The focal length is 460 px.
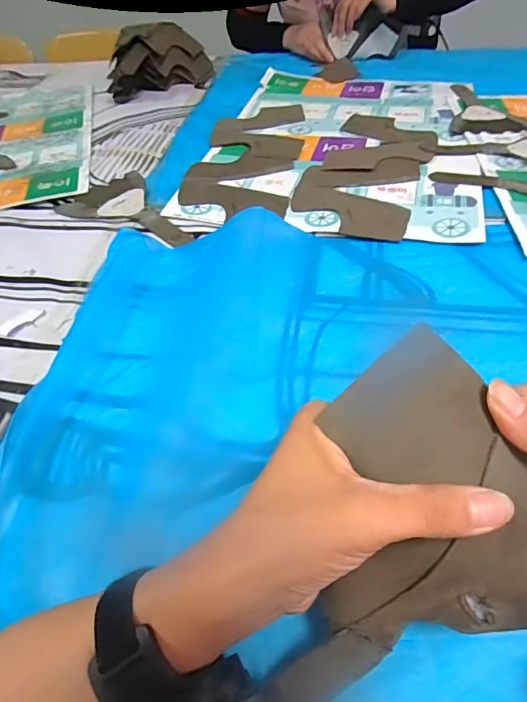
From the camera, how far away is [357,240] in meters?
0.533

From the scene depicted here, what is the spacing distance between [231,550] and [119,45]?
1.016 metres

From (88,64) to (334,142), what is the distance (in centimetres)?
74.4

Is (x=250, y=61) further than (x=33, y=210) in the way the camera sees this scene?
Yes

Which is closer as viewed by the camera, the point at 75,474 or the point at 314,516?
the point at 314,516

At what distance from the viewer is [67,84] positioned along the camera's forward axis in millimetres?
1023

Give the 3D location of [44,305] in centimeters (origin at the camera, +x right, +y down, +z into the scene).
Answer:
(-23.2, -4.8, 49.1)

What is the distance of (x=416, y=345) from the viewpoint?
21.6 cm

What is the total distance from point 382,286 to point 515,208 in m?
0.211

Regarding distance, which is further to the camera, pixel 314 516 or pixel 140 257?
pixel 140 257

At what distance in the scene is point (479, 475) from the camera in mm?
198

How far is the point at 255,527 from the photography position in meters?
0.202

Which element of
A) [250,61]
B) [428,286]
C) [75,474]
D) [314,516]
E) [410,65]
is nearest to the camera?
[314,516]

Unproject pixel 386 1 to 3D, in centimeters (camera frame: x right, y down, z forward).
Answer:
(24.0, -68.4, 90.4)

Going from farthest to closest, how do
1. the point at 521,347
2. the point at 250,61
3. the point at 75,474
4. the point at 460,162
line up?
1. the point at 250,61
2. the point at 460,162
3. the point at 521,347
4. the point at 75,474

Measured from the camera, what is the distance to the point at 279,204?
59.6 cm

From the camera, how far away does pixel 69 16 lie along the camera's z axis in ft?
6.883

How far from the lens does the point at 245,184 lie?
25.14 inches

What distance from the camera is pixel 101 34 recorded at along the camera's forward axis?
1.100 m

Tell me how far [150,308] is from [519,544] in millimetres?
373

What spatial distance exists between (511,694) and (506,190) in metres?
0.523

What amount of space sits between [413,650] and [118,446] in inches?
9.48

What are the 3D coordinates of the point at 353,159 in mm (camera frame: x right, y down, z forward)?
(126, -269, 650)
